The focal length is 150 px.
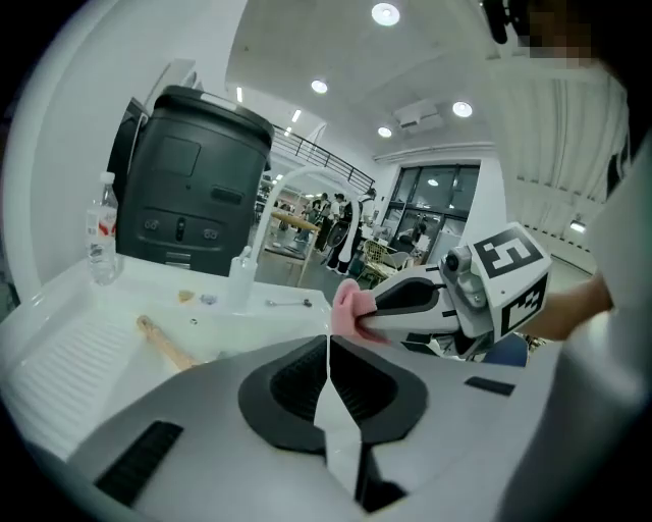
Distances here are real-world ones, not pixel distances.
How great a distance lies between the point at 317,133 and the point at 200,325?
6.659m

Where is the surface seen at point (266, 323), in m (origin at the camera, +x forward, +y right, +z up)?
(0.345, -0.150, -0.160)

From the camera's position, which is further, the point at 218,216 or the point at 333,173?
the point at 218,216

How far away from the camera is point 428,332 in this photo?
11.8 cm

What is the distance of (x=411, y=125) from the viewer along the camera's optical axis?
11.617ft

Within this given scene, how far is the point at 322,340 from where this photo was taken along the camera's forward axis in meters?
0.098

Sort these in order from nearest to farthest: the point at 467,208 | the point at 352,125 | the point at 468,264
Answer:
the point at 468,264 → the point at 467,208 → the point at 352,125

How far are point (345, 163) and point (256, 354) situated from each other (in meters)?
6.972

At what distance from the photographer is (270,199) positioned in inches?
11.01

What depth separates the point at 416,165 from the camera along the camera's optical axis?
5.171m

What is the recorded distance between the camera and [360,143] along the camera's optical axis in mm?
5510

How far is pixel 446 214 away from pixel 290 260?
5220 millimetres

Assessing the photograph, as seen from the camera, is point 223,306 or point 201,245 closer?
point 223,306

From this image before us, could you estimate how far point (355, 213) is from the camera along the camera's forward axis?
346mm

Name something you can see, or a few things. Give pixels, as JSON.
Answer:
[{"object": "handle", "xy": [164, 343]}]

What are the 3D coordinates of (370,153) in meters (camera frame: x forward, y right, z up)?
(5.852, 1.878, 4.650)

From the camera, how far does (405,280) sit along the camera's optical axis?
0.175 metres

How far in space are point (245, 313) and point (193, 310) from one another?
0.119m
